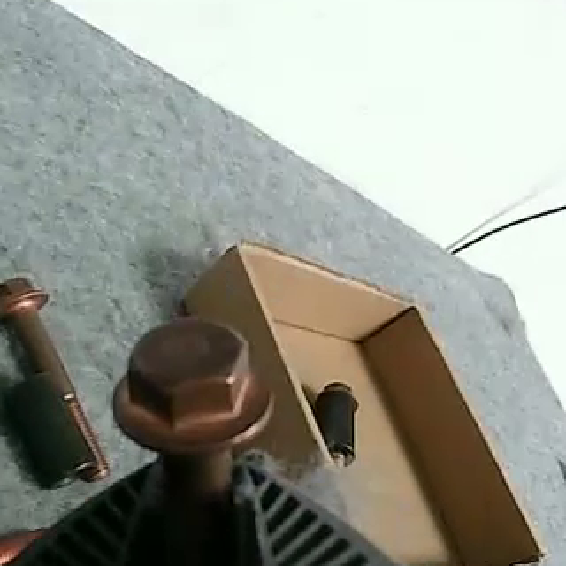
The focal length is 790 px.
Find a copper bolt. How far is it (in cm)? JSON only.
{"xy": [16, 298], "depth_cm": 24.6}
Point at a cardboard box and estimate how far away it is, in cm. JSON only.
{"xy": [444, 501], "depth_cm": 43.8}
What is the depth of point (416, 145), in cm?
59.9
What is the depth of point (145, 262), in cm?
32.3
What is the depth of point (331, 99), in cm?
54.3
